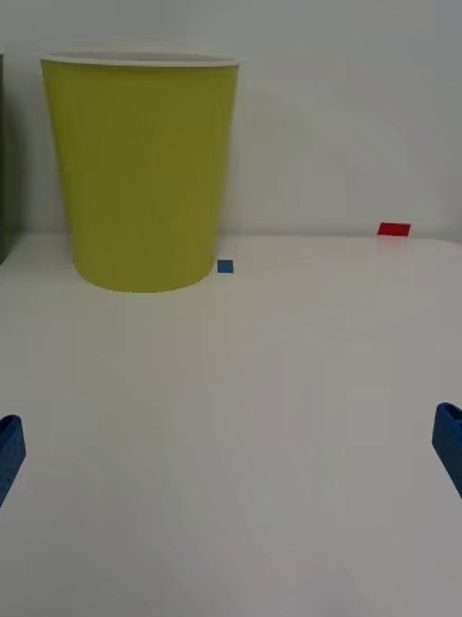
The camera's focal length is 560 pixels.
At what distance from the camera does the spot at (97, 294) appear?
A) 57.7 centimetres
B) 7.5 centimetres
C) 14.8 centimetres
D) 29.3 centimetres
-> A) 57.7 centimetres
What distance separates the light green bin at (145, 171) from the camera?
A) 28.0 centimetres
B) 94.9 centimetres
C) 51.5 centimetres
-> C) 51.5 centimetres
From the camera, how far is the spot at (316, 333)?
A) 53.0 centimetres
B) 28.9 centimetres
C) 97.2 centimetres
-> A) 53.0 centimetres
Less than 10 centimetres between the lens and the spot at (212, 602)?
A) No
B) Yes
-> A) No
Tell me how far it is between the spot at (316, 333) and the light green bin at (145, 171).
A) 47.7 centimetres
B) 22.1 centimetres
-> B) 22.1 centimetres
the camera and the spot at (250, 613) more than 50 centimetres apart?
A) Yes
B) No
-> B) No
